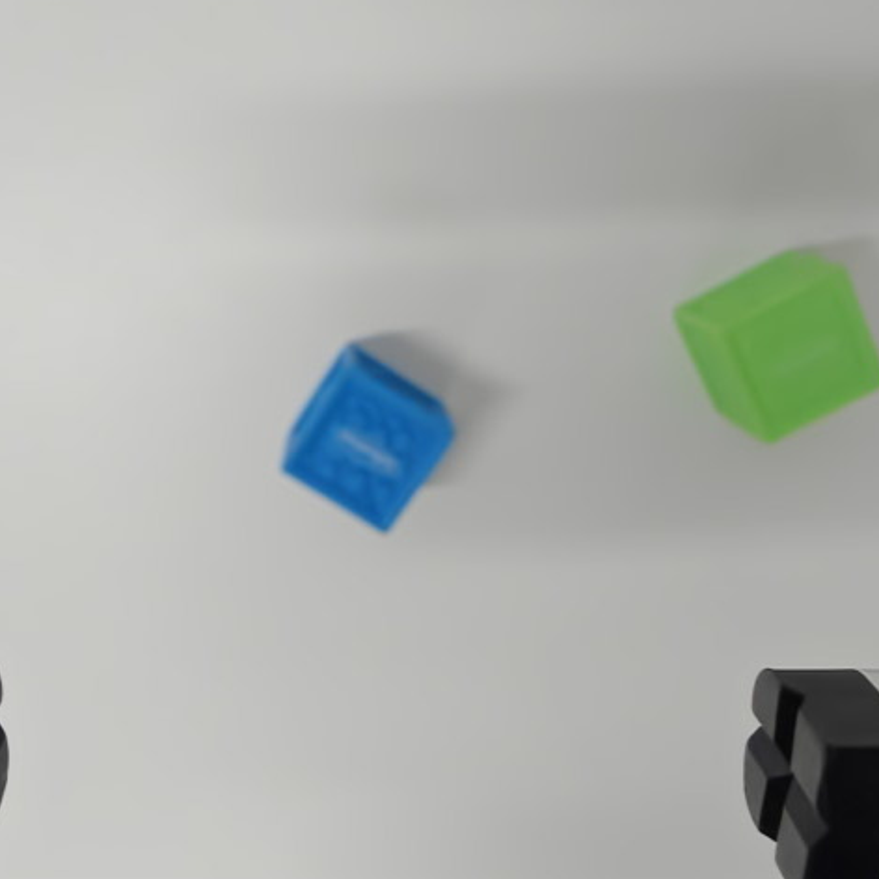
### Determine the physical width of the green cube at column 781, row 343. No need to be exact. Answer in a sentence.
I'd put it at 3 inches.

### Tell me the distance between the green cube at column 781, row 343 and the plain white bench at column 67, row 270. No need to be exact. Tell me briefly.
Best guess: 12 inches.

